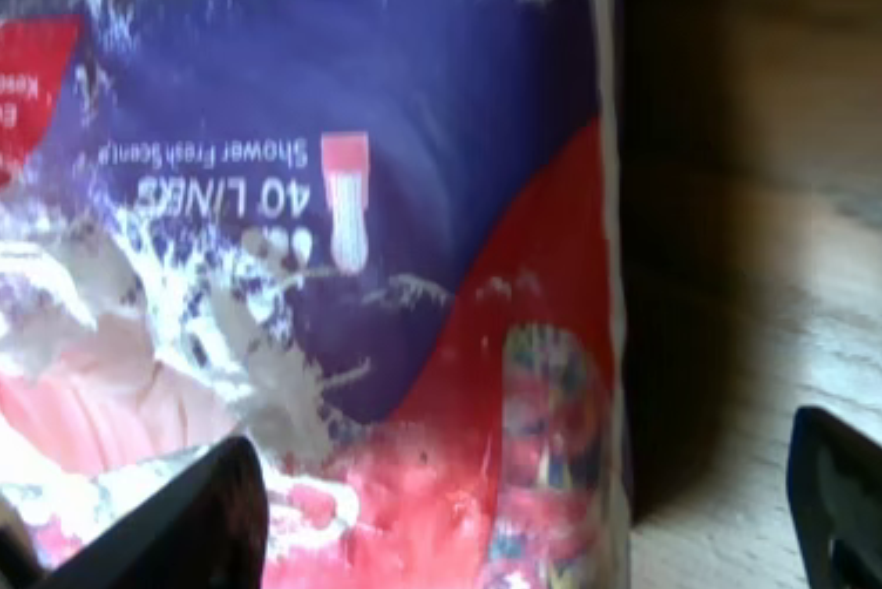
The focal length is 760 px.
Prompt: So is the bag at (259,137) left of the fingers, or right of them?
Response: Looks like left.

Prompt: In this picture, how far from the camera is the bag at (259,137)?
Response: The bag at (259,137) sits about 0.097 m away.

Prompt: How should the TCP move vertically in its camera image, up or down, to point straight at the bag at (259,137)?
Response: Should be up.

